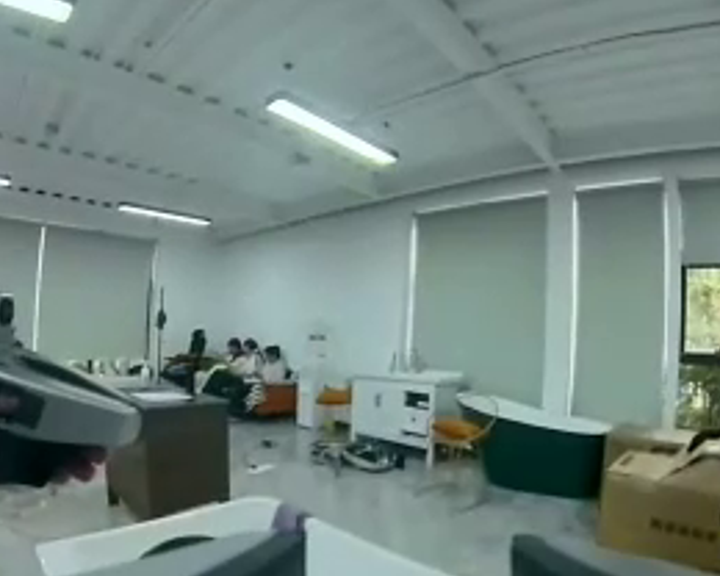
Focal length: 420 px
How far is it from point (308,416) over to point (571,70)?
a. 424 cm b. 303 cm
Answer:
a. 424 cm
Find how much deeper point (654,167) is than point (704,474) in this image.
a. 84 cm b. 28 cm c. 49 cm d. 146 cm
Answer:
d. 146 cm
Checking: how far is point (123,167) from my camera right now?
a. 422 cm b. 690 cm
Answer:
a. 422 cm
Find the distance between point (358,6) and the camera.
a. 118 cm b. 209 cm
Answer:
b. 209 cm
Where along the depth axis is point (308,416), counting from the camera?
a. 1727 cm b. 905 cm c. 474 cm
Answer:
c. 474 cm
Who's farther from the camera here, point (571,70) or point (524,228)?
a. point (571,70) b. point (524,228)
Answer:
b. point (524,228)
Distance from point (654,167) to point (704,474)?
a. 256 cm b. 374 cm
Answer:
a. 256 cm
How far are point (358,6) and point (524,228) from each other?
a. 175 cm b. 245 cm c. 125 cm
Answer:
b. 245 cm
